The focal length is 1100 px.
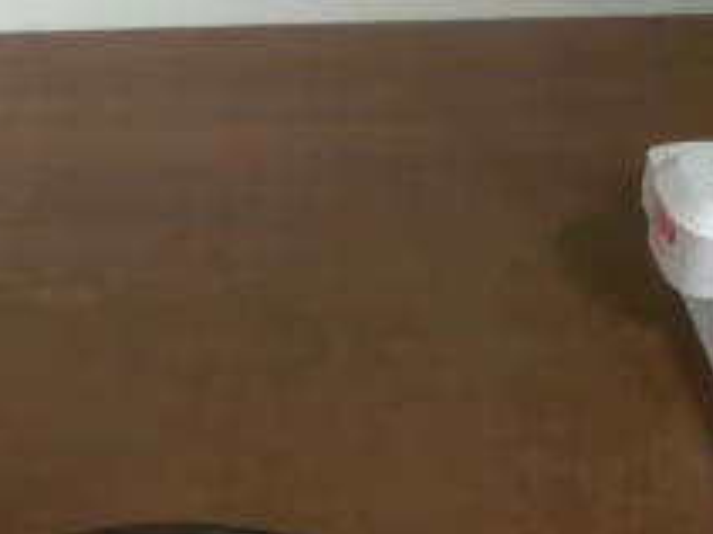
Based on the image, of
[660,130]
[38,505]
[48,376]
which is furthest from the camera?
[660,130]

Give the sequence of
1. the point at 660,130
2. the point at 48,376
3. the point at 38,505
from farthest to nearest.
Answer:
the point at 660,130
the point at 48,376
the point at 38,505

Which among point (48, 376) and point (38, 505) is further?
point (48, 376)

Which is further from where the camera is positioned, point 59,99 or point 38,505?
point 59,99

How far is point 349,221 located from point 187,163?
0.088 m

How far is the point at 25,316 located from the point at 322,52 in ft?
0.829

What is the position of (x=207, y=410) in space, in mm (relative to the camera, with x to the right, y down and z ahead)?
(-49, 46, 361)

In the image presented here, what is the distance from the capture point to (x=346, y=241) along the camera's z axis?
0.440 metres

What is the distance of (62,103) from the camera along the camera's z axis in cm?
53.9

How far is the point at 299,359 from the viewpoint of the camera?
1.253 ft

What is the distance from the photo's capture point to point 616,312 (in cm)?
40.5

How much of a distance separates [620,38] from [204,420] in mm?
355

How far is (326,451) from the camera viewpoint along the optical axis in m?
0.348

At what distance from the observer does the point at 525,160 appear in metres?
0.494

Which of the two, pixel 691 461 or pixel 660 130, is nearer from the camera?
pixel 691 461

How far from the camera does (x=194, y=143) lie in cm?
50.6

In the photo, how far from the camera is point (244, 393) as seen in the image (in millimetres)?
367

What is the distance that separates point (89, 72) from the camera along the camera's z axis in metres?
0.569

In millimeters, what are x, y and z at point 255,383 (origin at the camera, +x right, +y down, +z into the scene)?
(-35, 38, 372)

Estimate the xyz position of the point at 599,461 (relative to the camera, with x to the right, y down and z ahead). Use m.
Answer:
(0.072, 0.057, 0.346)

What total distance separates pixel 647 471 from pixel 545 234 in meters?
0.127

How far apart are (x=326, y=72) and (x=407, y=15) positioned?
0.078 metres

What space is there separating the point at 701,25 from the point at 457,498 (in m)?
0.379
